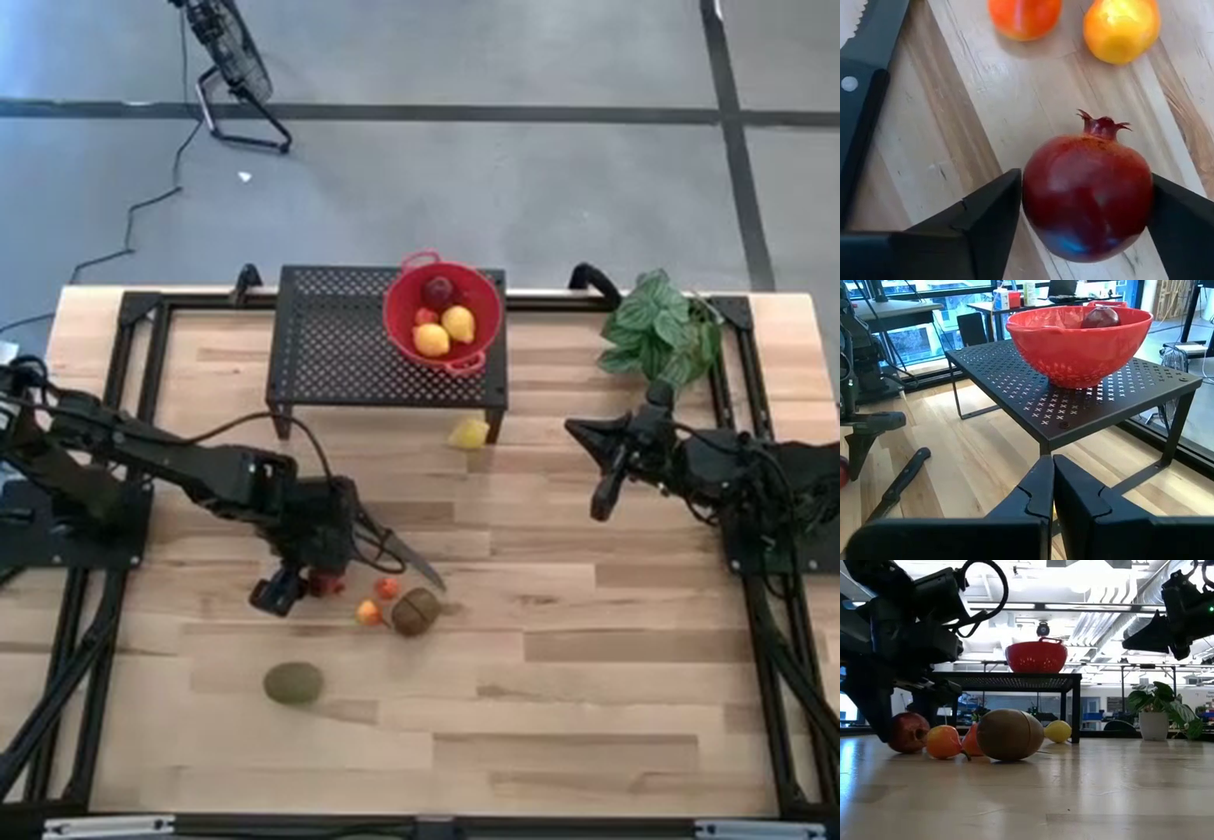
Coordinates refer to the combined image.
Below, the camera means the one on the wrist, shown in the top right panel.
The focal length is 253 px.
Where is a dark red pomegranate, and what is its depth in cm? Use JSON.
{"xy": [1086, 186], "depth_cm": 7.9}
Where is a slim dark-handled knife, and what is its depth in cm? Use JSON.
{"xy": [843, 101], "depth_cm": 9.8}
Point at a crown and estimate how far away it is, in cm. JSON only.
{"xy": [1102, 124], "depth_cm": 9.7}
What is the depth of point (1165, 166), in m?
0.127
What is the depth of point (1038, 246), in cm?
11.7
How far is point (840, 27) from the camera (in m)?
0.110
